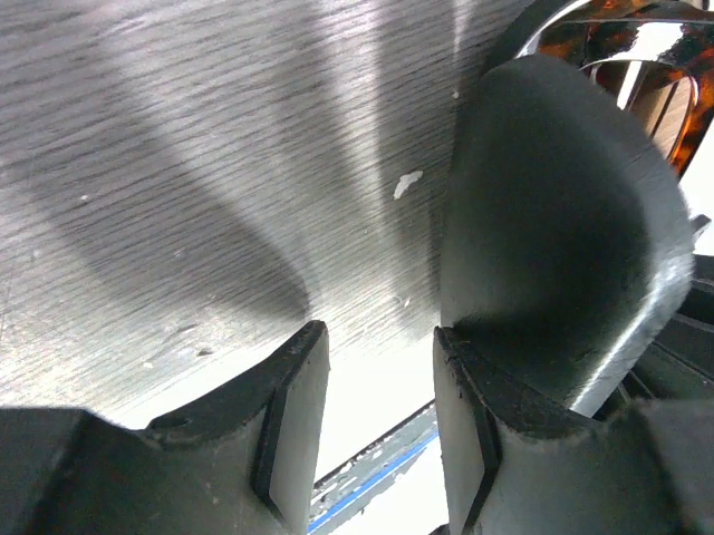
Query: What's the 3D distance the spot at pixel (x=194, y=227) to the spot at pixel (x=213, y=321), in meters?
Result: 0.033
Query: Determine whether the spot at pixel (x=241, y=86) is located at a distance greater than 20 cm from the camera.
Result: No
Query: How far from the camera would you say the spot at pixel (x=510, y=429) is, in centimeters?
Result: 6.1
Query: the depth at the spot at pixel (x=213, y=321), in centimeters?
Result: 12.7
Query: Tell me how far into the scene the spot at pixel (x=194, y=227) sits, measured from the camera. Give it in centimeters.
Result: 10.4
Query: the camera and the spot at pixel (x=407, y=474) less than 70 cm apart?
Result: Yes
